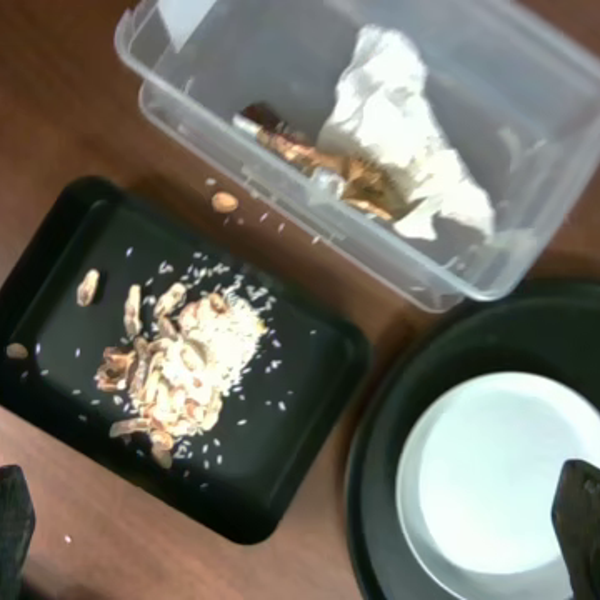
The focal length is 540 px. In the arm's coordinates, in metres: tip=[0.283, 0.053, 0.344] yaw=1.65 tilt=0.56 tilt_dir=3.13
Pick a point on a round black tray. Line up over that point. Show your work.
Round black tray: at (587, 334)
Where the gripper would land: (273, 383)
Gap right in the picture ≈ 0.267 m
Gap up in the picture ≈ 0.043 m
Picture right, in the arm's axes = (cos(yaw), sin(yaw)) = (cos(1.65), sin(1.65)) = (-0.079, 0.997)
Picture up, in the arm's axes = (-sin(yaw), cos(yaw)) = (-0.997, -0.079)
Move = gap right × picture right + gap up × picture up = 0.267 × (-0.079, 0.997) + 0.043 × (-0.997, -0.079) = (-0.064, 0.263) m
Goal = tip + move = (0.283, 0.053) + (-0.064, 0.263) = (0.219, 0.316) m
Length of the move = √((-0.064)² + 0.263²) = 0.271 m
Lined up before the move (within 0.02 m)? 0.271 ≥ 0.02, so no
